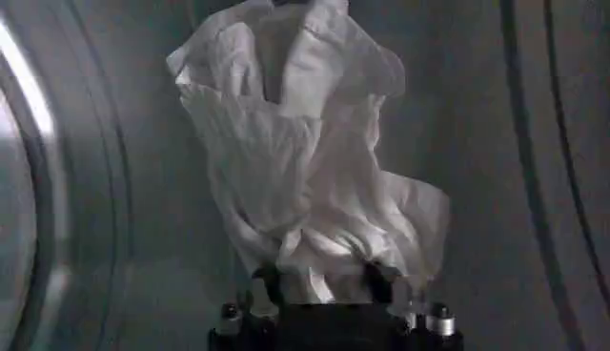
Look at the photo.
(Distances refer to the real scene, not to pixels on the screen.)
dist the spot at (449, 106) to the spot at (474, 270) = 13cm
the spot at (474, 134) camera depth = 25cm
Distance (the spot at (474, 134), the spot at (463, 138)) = 1cm
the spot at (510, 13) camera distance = 26cm
